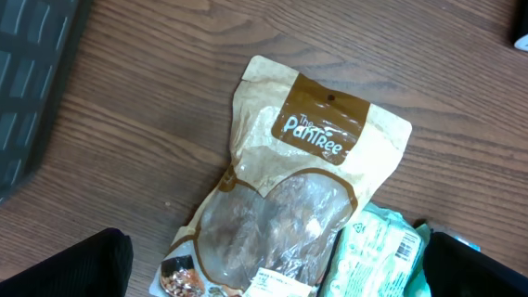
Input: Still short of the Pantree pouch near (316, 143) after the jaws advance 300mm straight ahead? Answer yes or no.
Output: no
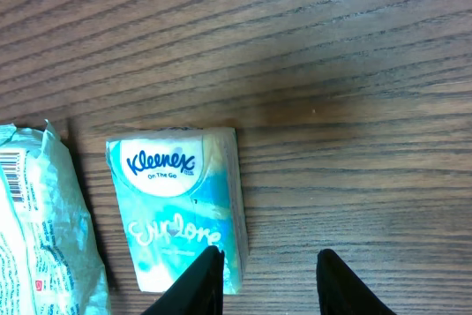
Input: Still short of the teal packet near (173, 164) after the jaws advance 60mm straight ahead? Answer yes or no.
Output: no
